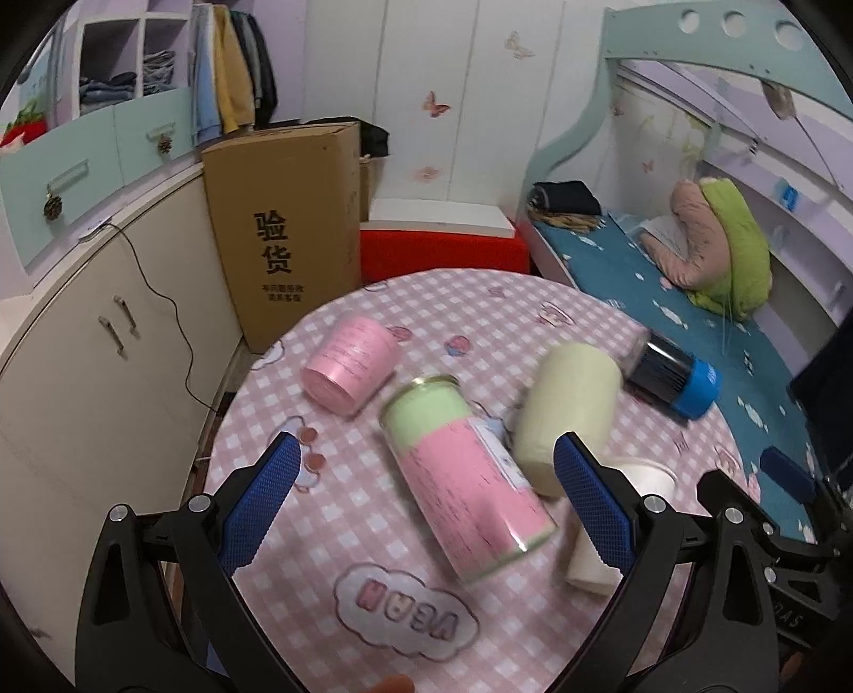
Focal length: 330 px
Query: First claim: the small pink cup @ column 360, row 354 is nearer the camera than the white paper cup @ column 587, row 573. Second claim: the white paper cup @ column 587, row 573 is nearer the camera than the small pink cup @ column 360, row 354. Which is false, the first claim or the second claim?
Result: The first claim.
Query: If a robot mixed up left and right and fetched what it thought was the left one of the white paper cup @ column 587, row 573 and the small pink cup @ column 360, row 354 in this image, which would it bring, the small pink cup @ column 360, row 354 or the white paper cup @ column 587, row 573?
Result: The white paper cup.
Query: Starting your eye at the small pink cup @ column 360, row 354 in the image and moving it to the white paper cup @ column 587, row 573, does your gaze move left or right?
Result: Right.
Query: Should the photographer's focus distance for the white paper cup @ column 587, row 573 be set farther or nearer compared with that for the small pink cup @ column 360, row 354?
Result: Nearer.
